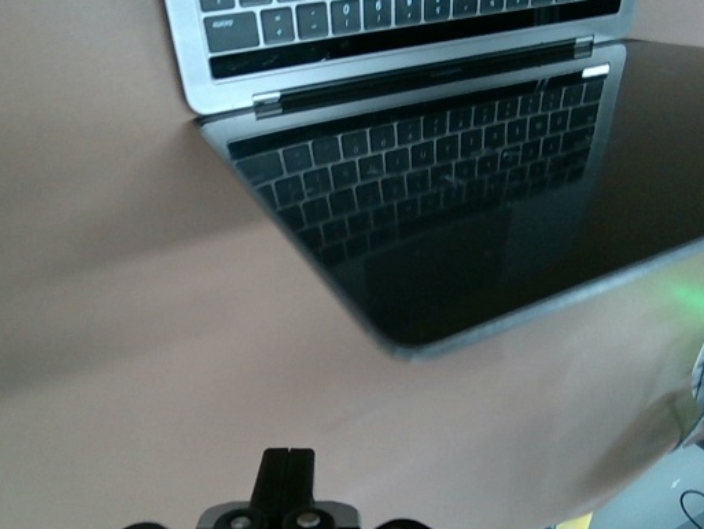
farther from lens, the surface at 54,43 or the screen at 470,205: the surface at 54,43
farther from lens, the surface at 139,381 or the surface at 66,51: the surface at 139,381
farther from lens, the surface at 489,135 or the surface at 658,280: the surface at 658,280
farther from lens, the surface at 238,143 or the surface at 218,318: the surface at 218,318
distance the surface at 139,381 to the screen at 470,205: 239 mm
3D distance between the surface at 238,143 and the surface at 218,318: 126 mm
